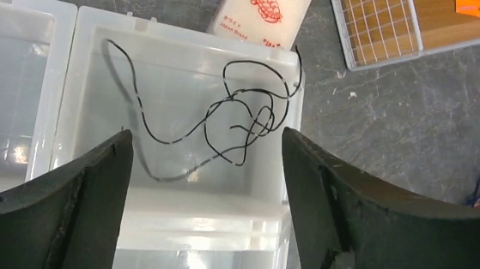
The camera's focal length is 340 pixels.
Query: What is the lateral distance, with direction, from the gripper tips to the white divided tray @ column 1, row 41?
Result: Left 14.7 cm
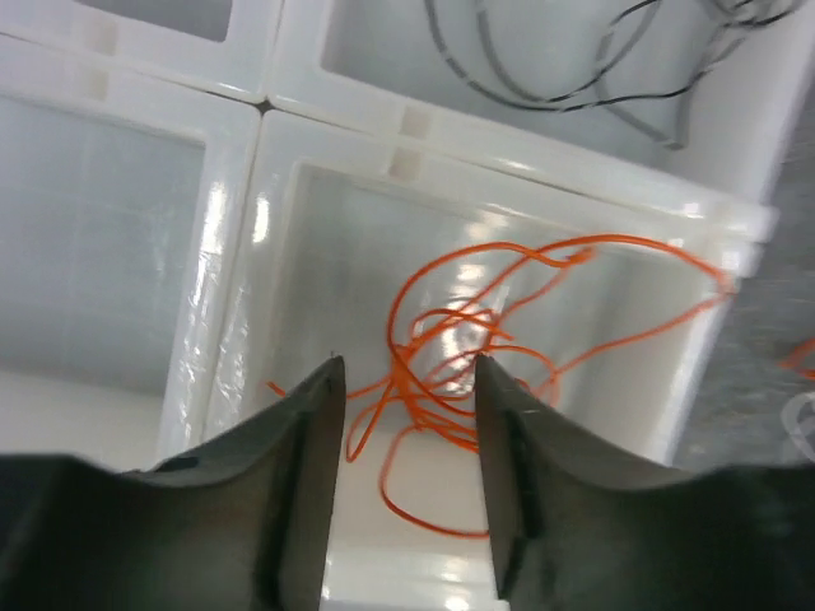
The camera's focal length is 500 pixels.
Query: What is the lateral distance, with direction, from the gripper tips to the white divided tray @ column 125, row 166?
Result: Left 10.3 cm
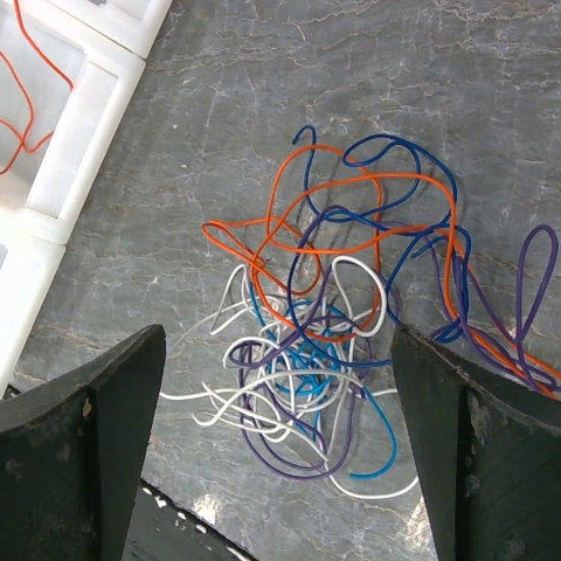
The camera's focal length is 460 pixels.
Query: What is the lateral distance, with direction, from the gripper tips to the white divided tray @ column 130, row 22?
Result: Left 7.7 cm
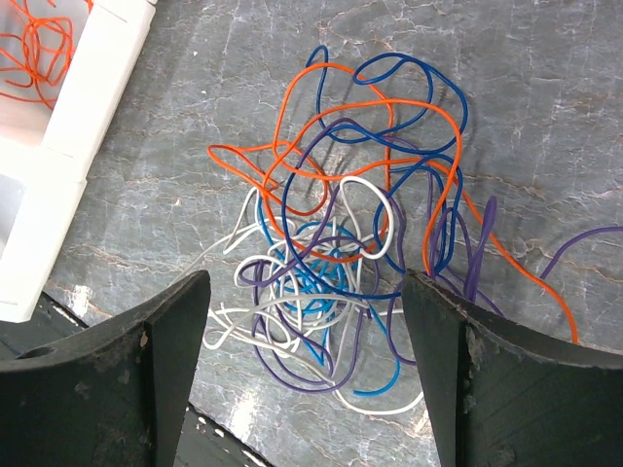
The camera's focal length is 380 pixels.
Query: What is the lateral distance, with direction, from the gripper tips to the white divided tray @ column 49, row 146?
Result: Left 15.4 cm
